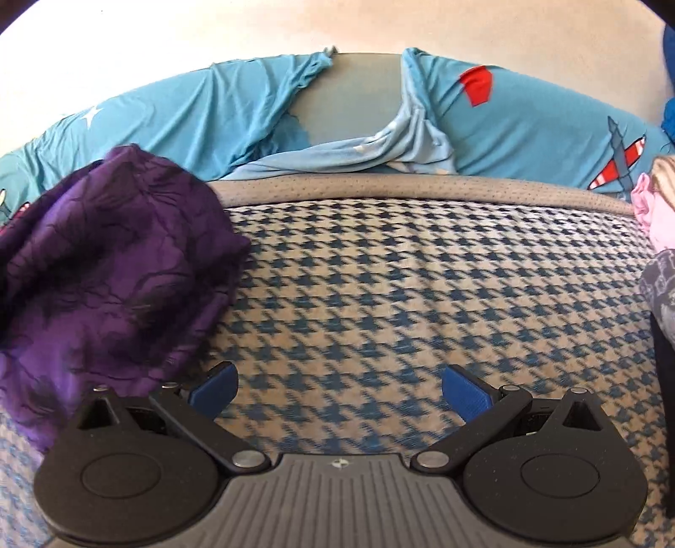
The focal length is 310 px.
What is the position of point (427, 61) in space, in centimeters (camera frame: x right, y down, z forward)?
(10.8, -28.7, 30.1)

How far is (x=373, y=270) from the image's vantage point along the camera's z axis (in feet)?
0.858

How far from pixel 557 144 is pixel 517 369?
14.03 inches

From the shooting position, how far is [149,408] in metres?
0.075

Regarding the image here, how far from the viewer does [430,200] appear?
0.343 m

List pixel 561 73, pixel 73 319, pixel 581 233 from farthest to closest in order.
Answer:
pixel 561 73 → pixel 581 233 → pixel 73 319

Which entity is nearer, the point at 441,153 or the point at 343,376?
the point at 343,376

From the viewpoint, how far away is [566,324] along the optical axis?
0.704 ft

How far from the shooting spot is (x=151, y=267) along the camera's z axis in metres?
0.184

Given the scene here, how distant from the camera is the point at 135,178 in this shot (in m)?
0.177

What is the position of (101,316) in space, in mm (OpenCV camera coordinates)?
(-150, 15, 156)

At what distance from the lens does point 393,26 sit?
0.321 meters

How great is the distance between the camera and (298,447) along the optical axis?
0.168m

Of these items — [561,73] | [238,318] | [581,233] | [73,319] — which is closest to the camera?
[73,319]

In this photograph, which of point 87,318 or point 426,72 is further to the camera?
point 426,72

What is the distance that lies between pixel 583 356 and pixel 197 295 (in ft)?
0.987

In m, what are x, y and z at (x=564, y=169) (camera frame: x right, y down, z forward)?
(0.330, -0.182, 0.349)

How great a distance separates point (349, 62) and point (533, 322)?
1.124 ft

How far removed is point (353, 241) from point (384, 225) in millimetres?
40

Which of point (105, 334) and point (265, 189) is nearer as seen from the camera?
point (105, 334)

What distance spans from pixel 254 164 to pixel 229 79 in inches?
4.79

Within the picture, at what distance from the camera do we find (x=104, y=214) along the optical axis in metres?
0.164

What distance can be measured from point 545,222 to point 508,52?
29.2cm
